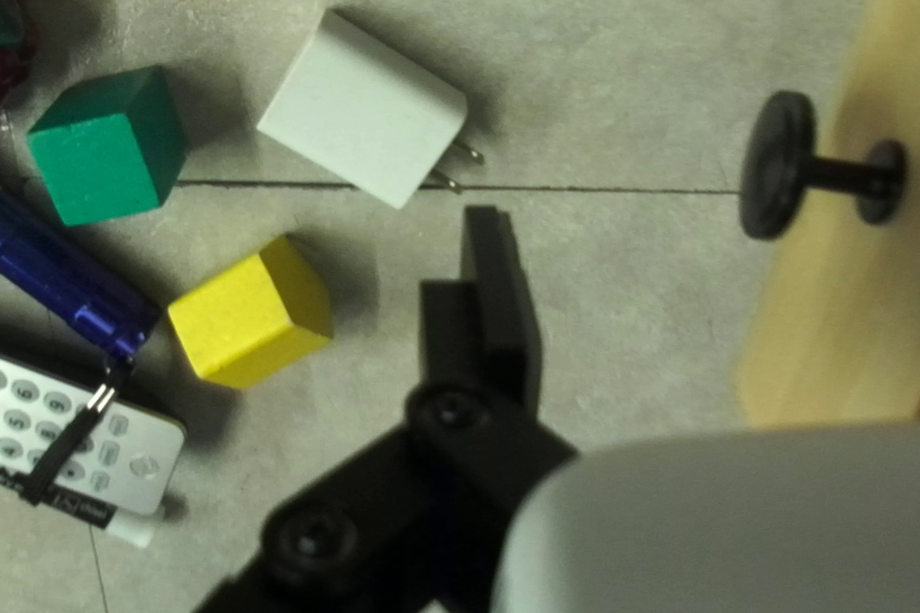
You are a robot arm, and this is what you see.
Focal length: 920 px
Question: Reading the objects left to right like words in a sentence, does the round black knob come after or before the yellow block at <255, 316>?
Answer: after

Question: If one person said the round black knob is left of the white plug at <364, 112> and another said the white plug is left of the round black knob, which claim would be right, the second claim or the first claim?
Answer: the second claim

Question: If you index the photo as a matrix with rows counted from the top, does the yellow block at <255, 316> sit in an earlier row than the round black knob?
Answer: no

